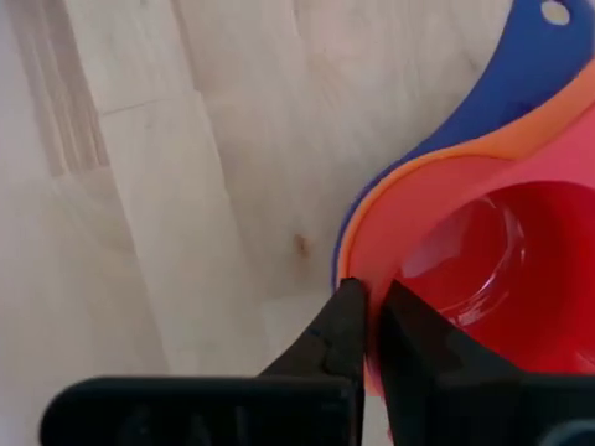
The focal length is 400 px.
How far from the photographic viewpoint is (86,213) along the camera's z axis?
0.582ft

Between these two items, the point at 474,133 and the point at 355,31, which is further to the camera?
the point at 355,31

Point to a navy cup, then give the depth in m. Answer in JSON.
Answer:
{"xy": [520, 62], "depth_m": 0.121}

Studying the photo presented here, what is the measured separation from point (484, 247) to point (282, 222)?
81 mm

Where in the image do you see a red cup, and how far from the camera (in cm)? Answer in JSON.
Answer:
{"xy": [546, 268], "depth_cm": 11.9}

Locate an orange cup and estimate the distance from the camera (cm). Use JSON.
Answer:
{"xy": [469, 156], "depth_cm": 10.5}

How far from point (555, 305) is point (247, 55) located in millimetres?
146

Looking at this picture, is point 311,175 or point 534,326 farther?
point 311,175

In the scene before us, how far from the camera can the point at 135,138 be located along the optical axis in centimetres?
17.4

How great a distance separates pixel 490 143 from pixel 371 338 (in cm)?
6.1

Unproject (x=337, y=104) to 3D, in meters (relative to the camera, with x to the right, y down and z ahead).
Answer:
(0.017, -0.050, 0.168)

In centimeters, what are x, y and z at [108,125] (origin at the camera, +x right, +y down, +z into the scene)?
(-7.9, -4.1, 17.4)

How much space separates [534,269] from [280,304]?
100 millimetres

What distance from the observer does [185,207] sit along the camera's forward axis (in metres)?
0.174

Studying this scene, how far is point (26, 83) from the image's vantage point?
0.574 ft

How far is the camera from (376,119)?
0.167 metres

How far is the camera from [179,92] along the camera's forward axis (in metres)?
0.171

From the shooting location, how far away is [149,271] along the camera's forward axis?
178mm

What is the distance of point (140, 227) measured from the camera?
0.176 metres

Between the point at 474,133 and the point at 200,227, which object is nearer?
the point at 474,133
